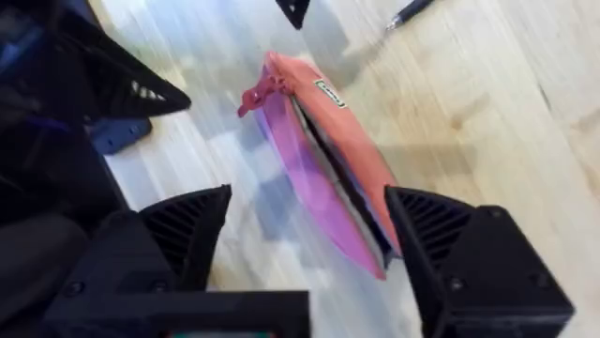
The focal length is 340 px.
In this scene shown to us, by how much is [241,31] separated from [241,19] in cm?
1.3

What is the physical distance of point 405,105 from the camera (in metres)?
0.35

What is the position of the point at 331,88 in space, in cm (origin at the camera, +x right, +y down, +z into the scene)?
(2.7, -7.4, 33.7)

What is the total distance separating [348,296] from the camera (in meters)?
0.38

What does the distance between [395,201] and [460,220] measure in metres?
0.03

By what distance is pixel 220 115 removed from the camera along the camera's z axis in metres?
0.38

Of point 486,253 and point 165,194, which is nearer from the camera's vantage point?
point 486,253

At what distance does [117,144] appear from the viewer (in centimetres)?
38.6

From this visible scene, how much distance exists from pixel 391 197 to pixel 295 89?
141 mm

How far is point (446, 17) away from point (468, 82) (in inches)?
2.67

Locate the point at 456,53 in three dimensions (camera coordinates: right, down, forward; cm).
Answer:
(15.2, -11.1, 34.3)

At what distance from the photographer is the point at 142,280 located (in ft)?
0.36

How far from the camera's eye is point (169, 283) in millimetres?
109

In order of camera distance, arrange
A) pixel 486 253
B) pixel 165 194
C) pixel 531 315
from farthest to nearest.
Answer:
pixel 165 194
pixel 486 253
pixel 531 315

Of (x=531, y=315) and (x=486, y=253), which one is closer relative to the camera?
(x=531, y=315)

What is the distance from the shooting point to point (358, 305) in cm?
37.7

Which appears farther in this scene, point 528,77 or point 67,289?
point 528,77

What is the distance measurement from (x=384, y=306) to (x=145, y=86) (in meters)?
0.32

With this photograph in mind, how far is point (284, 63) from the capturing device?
29.9 centimetres

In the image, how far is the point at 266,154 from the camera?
0.38 m

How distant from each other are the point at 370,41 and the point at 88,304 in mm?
329

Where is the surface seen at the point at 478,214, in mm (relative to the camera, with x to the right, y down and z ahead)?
(69, 20, 136)

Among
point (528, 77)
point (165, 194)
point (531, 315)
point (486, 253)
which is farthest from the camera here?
point (165, 194)
